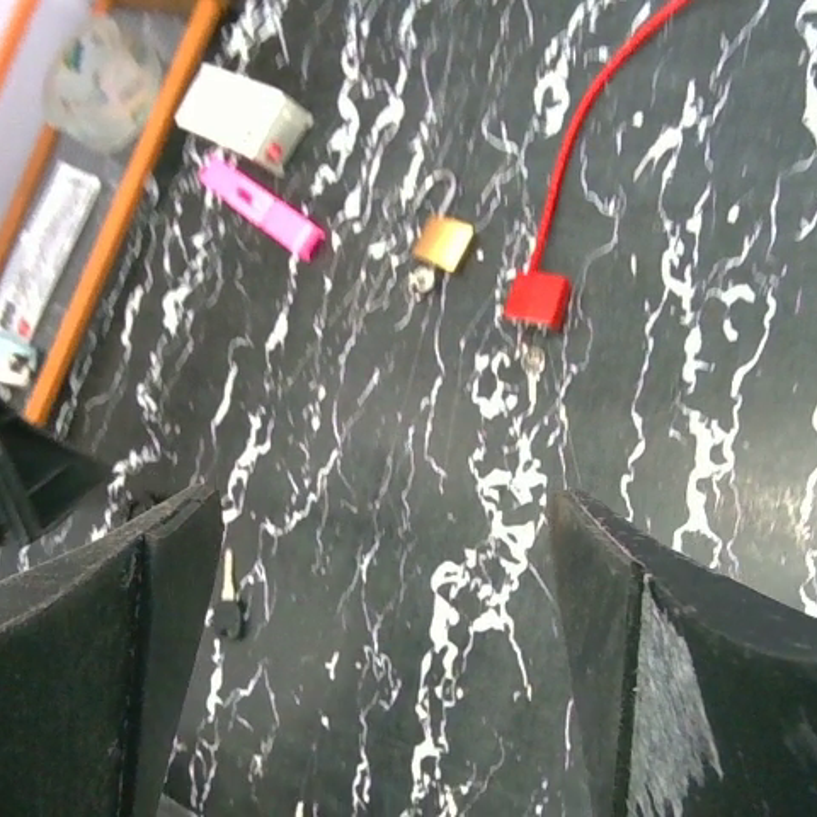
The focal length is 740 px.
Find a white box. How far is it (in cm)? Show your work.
Location: (235, 111)
Edge pixels: (229, 149), (260, 83)
Span in the image = √((260 − 229)² + (149 − 83)²) = 73 px
Real span ≈ 5.7 cm
Distance = focal length × real span / span in the image = 740 × 5.7 / 73 = 57.8 cm
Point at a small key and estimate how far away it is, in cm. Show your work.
Location: (230, 605)
Edge pixels: (228, 550), (228, 639)
Span in the image = 639 − 550 = 89 px
Real span ≈ 6.2 cm
Distance = focal length × real span / span in the image = 740 × 6.2 / 89 = 51.6 cm
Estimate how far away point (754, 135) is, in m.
0.413
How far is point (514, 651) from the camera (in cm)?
41.7
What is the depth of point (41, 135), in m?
0.755
